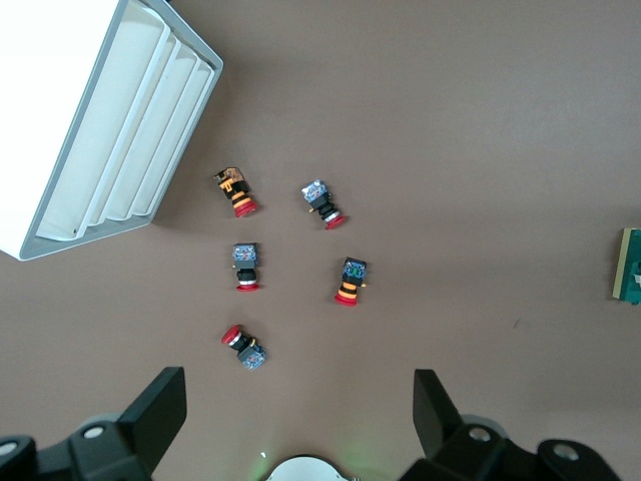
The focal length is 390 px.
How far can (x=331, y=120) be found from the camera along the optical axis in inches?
24.18

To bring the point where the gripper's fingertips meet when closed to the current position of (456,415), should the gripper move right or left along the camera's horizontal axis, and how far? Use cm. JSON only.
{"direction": "right", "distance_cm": 5.1}

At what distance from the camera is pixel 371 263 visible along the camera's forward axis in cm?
65.8

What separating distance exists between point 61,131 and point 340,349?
1.707ft

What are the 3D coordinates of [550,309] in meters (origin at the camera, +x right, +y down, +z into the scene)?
(0.395, 0.112, 0.671)

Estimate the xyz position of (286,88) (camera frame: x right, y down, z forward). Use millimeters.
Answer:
(-57, -244, 605)

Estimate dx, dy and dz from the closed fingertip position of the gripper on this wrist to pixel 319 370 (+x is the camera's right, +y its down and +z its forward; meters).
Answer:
(0.004, 0.163, 0.533)

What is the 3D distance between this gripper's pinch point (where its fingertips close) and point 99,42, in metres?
0.34

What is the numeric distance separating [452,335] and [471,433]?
615 mm

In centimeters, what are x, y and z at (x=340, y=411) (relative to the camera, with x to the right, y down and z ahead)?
(3.0, 30.7, 71.3)

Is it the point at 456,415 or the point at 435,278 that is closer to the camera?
the point at 456,415

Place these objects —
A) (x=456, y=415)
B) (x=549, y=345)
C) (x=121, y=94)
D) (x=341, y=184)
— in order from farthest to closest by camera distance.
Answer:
(x=549, y=345) → (x=341, y=184) → (x=121, y=94) → (x=456, y=415)

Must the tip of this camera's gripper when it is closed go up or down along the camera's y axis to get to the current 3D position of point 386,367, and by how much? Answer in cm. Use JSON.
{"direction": "down", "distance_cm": 15.7}

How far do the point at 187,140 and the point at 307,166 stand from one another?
19.6 cm

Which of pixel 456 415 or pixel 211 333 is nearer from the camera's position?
pixel 456 415

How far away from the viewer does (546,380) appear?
69.7 centimetres

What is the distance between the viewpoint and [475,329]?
2.229 ft

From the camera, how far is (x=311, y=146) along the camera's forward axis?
24.48 inches

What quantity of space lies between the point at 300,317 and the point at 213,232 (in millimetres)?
207

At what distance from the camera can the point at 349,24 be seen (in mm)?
587

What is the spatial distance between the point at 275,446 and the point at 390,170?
1.795 ft

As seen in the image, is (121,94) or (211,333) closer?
(121,94)

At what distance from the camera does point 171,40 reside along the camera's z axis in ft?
1.43

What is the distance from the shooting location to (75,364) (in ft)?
2.30

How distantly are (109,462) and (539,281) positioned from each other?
70.8 centimetres

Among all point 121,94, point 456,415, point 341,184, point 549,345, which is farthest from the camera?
point 549,345

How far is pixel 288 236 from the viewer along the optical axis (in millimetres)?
651
